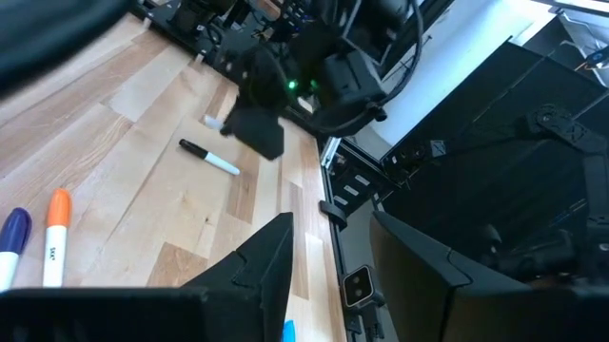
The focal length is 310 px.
(1) In the left-right direction, how far is the blue-capped marker at pixel <17, 223> from the fingers (m)?
Solution: 0.215 metres to the left
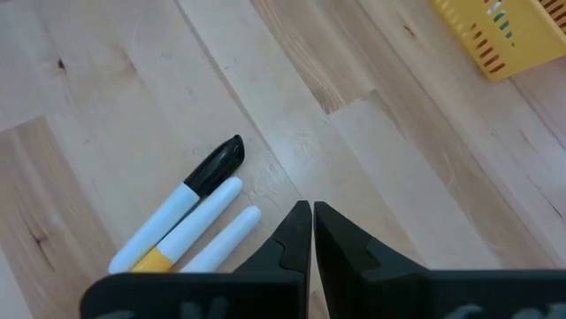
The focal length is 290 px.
(2) In the left-right direction, how far is the yellow tray at pixel <509, 31> from the fingers (m)?
Solution: 0.139 metres to the right
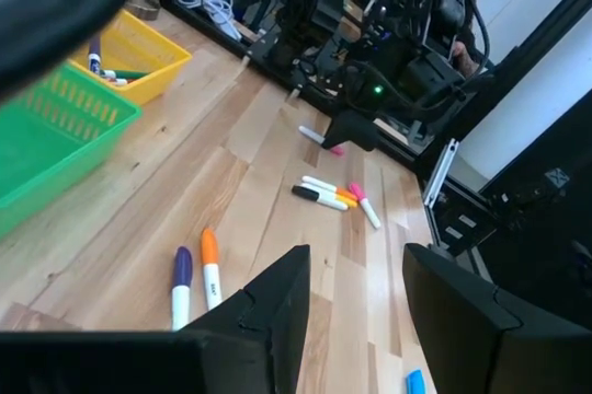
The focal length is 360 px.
(3) In the left-right direction, how far is the purple-capped marker at pixel <183, 257> from the fingers (m)?
Solution: 0.125 metres to the left
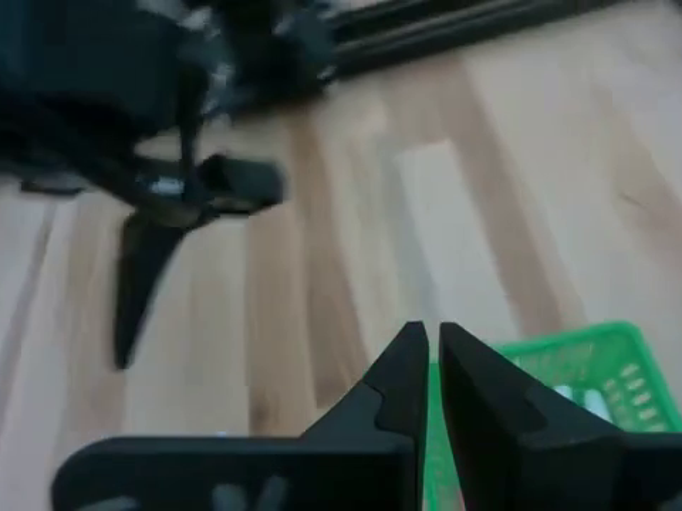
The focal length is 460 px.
(4) In the left-right direction, how far is the green tray at pixel <598, 356> from the fingers (m)?
Solution: 0.098 metres to the right
